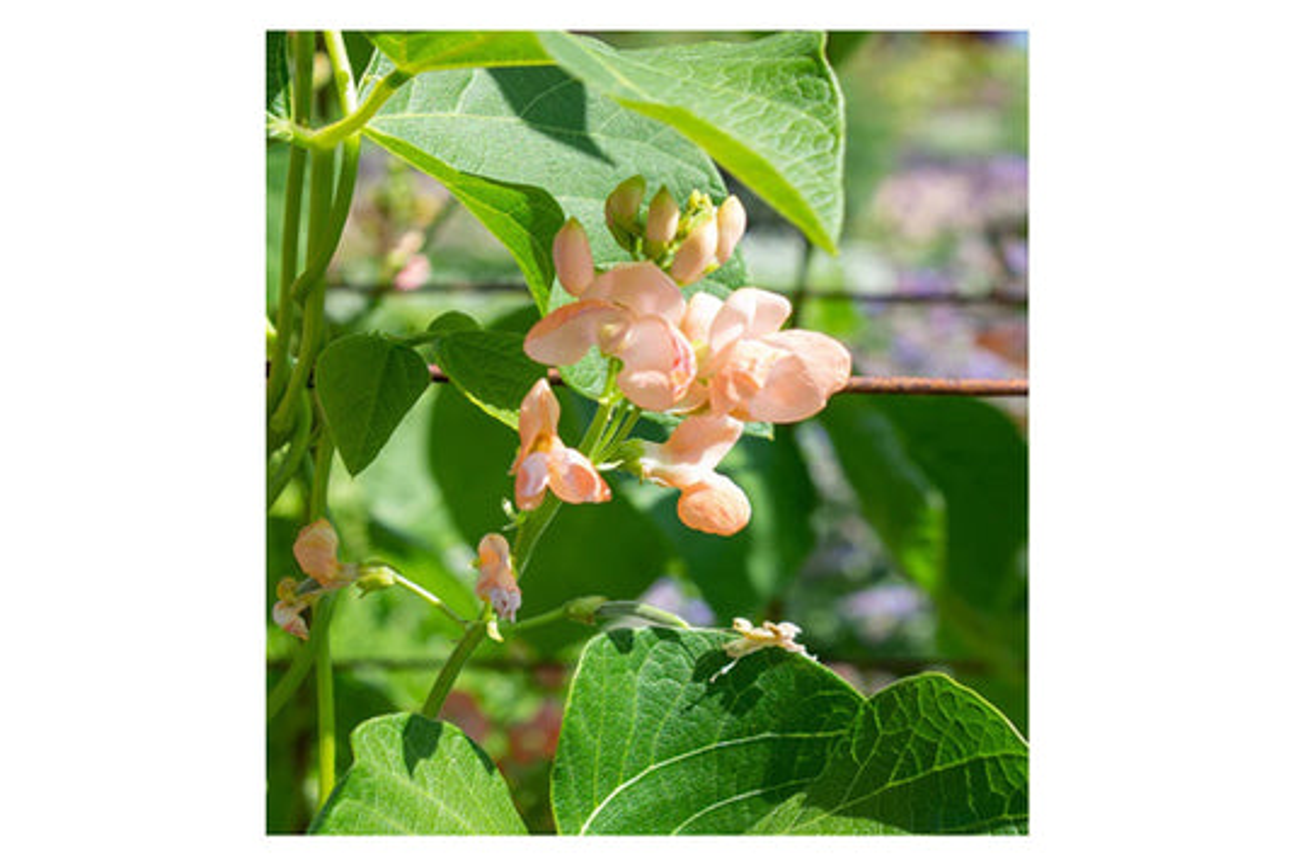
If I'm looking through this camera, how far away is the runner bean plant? Looking through the camera, the runner bean plant is about 33.4 cm away.
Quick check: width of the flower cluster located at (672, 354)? The width of the flower cluster located at (672, 354) is 5.0 cm.
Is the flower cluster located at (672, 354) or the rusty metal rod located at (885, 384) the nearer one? The flower cluster located at (672, 354) and the rusty metal rod located at (885, 384) differ in depth, and the closer of them is the flower cluster.
